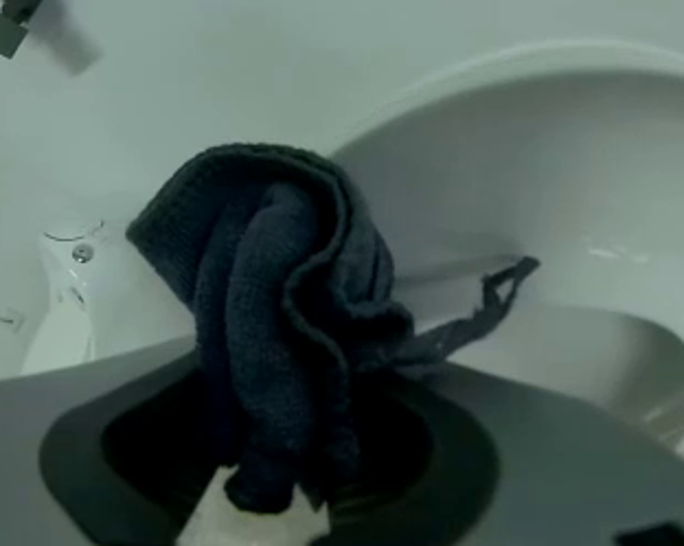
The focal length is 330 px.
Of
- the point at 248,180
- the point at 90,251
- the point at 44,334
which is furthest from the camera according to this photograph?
the point at 44,334

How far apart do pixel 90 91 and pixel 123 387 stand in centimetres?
69.3

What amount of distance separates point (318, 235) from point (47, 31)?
2.213ft

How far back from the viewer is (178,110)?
0.49 meters

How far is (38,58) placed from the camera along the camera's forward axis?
0.38 metres

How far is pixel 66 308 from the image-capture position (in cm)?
80.0

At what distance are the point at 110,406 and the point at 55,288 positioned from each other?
1159mm

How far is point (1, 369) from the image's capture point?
1.01 m

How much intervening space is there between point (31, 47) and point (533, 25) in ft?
2.73

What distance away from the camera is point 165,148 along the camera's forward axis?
596 mm

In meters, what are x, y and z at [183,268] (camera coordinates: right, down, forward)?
(-0.045, 0.000, 0.090)

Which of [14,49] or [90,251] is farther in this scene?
[90,251]

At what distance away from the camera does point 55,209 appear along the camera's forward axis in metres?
0.87

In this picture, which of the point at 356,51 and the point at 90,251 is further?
the point at 90,251

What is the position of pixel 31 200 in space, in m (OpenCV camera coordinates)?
(-1.083, -0.186, 0.841)

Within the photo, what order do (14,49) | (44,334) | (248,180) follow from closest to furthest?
(248,180), (14,49), (44,334)

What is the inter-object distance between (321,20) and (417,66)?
0.13 metres

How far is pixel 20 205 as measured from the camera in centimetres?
85.5

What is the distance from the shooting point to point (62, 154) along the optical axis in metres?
0.70

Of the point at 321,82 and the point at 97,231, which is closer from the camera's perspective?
the point at 321,82

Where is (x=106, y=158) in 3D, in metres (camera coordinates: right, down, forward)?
(-0.603, -0.266, 0.677)

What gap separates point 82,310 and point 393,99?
91.9 centimetres

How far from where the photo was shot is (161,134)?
0.56 m
